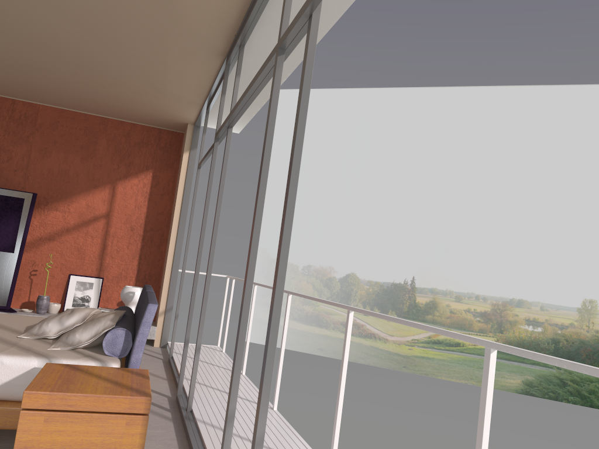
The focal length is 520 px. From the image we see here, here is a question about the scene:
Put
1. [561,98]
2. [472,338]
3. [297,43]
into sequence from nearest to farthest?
[472,338] → [297,43] → [561,98]

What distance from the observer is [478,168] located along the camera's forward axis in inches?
875

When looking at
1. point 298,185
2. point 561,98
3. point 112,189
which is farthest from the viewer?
point 298,185

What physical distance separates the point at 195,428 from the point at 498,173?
67.9 ft

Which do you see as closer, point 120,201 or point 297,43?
point 297,43

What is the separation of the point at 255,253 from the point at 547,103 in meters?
22.3

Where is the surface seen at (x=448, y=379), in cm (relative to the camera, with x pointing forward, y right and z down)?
(2152, 620, 642)

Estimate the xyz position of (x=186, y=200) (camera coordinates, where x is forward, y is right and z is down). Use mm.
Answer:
(7301, -1593, -333)

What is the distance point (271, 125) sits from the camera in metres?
2.63

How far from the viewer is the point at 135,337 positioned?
331cm

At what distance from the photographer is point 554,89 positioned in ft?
70.7

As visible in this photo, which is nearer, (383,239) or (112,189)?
(112,189)

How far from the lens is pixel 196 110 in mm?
6721

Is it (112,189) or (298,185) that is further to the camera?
(298,185)

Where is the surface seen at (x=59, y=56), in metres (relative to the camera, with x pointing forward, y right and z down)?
(5.40, -2.50, -1.75)

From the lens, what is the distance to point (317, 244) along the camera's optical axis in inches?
964

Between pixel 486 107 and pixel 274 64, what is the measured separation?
21.8 metres

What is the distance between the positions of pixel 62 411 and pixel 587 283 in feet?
71.0

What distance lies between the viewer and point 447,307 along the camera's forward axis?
72.0 feet

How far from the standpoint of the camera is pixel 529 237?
2114 cm

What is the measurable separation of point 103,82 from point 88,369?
4.19 m

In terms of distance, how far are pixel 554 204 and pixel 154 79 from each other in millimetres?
19332

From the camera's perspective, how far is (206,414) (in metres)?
4.01
